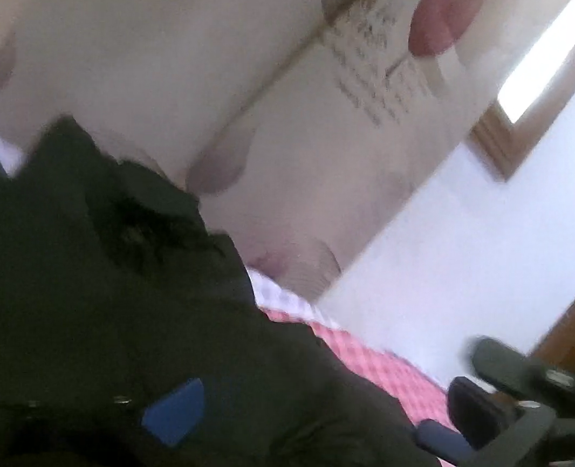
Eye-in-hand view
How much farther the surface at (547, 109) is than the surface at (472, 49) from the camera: 87mm.
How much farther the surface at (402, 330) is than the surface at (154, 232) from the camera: 303mm.
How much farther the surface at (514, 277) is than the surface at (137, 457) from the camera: 546mm.
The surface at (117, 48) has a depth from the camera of 332mm.
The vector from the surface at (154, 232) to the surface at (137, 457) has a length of 258mm.
